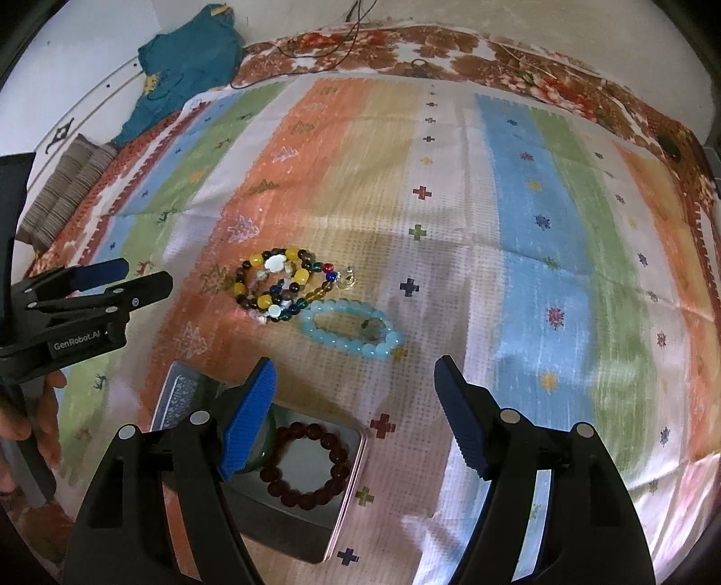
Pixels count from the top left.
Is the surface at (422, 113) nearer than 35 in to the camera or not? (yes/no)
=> yes
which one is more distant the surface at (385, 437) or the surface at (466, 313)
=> the surface at (466, 313)
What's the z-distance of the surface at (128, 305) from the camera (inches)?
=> 4.6 in
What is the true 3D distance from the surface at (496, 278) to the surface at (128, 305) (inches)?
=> 11.0 in
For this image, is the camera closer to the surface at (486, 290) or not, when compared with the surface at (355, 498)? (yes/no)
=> no
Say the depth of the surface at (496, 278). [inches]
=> 9.0 in
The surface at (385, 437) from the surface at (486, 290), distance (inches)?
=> 5.8 in
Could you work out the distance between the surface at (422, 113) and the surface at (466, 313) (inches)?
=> 13.0 in
